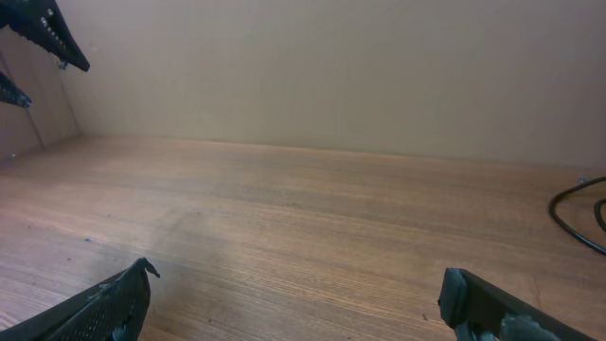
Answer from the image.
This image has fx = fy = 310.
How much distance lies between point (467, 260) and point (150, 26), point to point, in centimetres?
76.8 cm.
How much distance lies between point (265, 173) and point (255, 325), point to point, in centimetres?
32.4 cm.
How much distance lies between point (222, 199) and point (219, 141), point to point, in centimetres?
28.7 cm.
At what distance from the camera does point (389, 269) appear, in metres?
0.342 m.
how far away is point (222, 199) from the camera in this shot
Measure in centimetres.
50.9 cm.
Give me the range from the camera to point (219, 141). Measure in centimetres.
76.1 cm.
